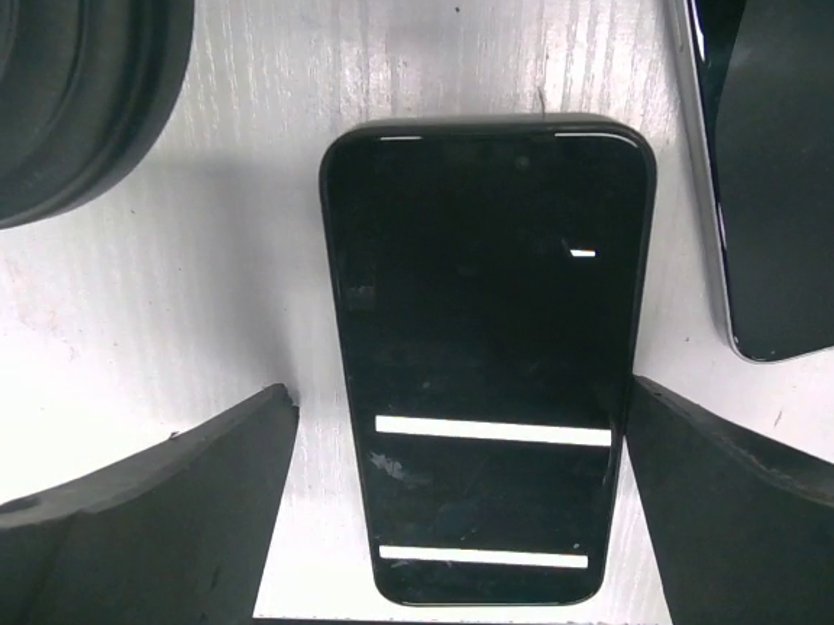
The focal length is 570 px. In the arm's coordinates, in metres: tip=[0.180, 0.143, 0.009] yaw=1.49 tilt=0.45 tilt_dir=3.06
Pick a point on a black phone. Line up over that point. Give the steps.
Black phone: pixel (487, 360)
Going straight down, the gripper lands at: (457, 391)
Error right in the image ≈ 0.008 m
Error up in the image ≈ 0.011 m
Image right, in the arm's axes = (cos(yaw), sin(yaw)) = (cos(1.49), sin(1.49)) = (0.081, 0.997)
Image up, in the arm's axes = (-sin(yaw), cos(yaw)) = (-0.997, 0.081)
Move = error right × image right + error up × image up = 0.008 × (0.081, 0.997) + 0.011 × (-0.997, 0.081) = (-0.010, 0.009) m
Target = tip + move = (0.180, 0.143) + (-0.010, 0.009) = (0.170, 0.152) m
Distance to move = √((-0.010)² + 0.009²) = 0.013 m
Already lined up (within 0.02 m)? 0.013 < 0.02, so yes
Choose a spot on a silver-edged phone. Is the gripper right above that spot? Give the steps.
Silver-edged phone: pixel (808, 158)
Going straight down, the gripper lands at: (457, 391)
Error right in the image ≈ 0.075 m
Error up in the image ≈ 0.061 m
Image right, in the arm's axes = (cos(yaw), sin(yaw)) = (cos(1.49), sin(1.49)) = (0.081, 0.997)
Image up, in the arm's axes = (-sin(yaw), cos(yaw)) = (-0.997, 0.081)
Move = error right × image right + error up × image up = 0.075 × (0.081, 0.997) + 0.061 × (-0.997, 0.081) = (-0.055, 0.080) m
Target = tip + move = (0.180, 0.143) + (-0.055, 0.080) = (0.125, 0.223) m
Distance to move = √((-0.055)² + 0.080²) = 0.097 m
Lined up (within 0.02 m)? 0.097 ≥ 0.02, so no
